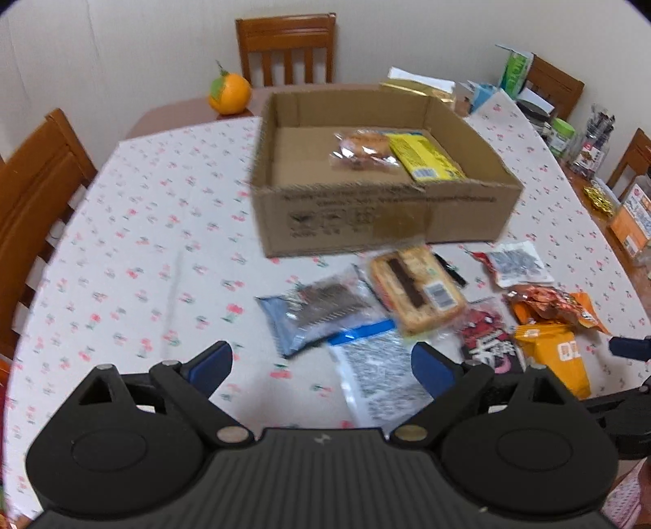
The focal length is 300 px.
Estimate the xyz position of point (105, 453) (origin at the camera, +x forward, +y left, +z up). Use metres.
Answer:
(0.043, 0.046, -0.038)

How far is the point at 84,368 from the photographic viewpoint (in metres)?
0.202

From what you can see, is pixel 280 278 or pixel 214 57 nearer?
pixel 280 278

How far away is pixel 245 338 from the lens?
23.0 cm

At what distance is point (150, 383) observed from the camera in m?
0.083

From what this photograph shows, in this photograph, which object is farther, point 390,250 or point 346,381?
point 390,250

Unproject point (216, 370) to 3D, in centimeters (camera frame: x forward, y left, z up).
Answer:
(11.9, 4.5, -4.2)

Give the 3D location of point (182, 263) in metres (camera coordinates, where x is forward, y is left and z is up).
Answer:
(0.274, 0.136, 0.010)

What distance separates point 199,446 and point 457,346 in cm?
22.1

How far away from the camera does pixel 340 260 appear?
0.278m

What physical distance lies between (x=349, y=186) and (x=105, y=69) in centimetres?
142.2

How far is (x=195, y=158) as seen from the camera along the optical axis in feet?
1.277

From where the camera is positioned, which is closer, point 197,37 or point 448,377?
point 448,377

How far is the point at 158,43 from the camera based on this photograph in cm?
83.6

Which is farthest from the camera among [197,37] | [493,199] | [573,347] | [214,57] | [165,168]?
[214,57]

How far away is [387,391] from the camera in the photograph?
19.7 cm

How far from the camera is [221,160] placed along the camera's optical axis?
1.258 ft

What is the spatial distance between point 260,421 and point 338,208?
0.171m

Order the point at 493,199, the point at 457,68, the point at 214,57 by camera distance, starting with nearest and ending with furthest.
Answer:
the point at 493,199, the point at 214,57, the point at 457,68

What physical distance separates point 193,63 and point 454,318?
1330 mm

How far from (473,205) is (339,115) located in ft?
0.851

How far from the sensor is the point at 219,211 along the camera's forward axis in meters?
0.318

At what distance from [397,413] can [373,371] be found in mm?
36
